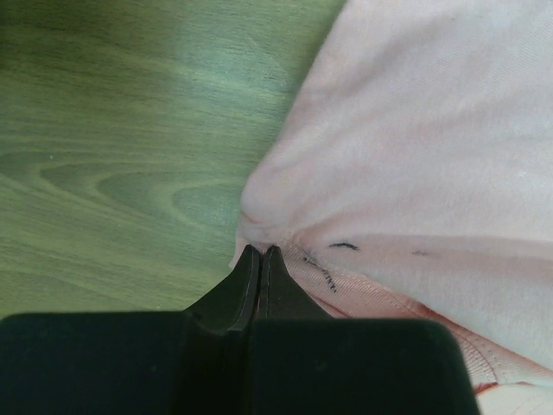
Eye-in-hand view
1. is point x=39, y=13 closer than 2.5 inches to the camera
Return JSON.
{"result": false}
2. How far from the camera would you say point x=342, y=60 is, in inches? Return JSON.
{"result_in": 5.0}
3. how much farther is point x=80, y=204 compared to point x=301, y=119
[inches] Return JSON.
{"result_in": 0.9}
